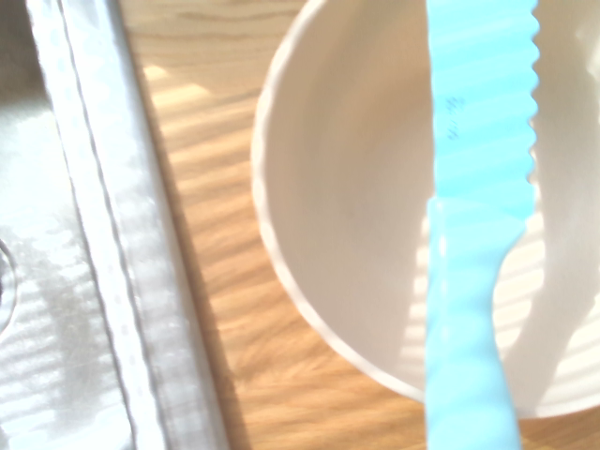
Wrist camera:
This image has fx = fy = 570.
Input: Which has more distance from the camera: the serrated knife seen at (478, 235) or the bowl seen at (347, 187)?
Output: The bowl
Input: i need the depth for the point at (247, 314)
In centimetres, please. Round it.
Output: 28 centimetres
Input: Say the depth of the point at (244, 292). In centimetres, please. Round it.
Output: 28 centimetres
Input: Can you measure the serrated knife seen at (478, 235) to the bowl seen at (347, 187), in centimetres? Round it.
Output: 9 centimetres
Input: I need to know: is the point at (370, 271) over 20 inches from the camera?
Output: No
